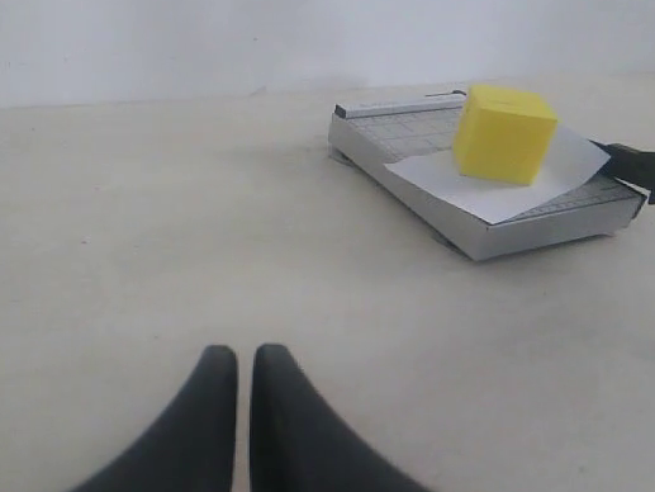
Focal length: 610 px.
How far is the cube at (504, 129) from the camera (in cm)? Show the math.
Physical size ≈ 8.0 cm
Endpoints: (495, 178), (513, 89)
Size in pixels = √((513 − 495)² + (178 − 89)²) = 91 px
Distance from the camera = focal length × physical size / size in pixels = 610 × 8.0 / 91 = 53.6 cm
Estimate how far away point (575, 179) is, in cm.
54.1
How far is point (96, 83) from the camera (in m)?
0.651
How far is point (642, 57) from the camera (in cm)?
97.5
